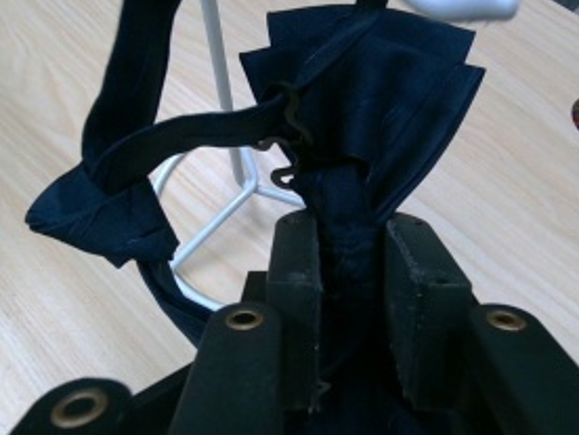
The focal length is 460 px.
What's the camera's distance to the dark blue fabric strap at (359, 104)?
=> 9.5 centimetres
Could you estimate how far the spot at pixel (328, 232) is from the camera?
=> 9.9 centimetres
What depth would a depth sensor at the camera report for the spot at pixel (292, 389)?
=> 8.0 centimetres
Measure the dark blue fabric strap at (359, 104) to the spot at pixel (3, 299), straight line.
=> 24.8 centimetres
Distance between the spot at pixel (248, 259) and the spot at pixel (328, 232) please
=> 17.5 centimetres
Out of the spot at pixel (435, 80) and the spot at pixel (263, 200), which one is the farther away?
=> the spot at pixel (263, 200)
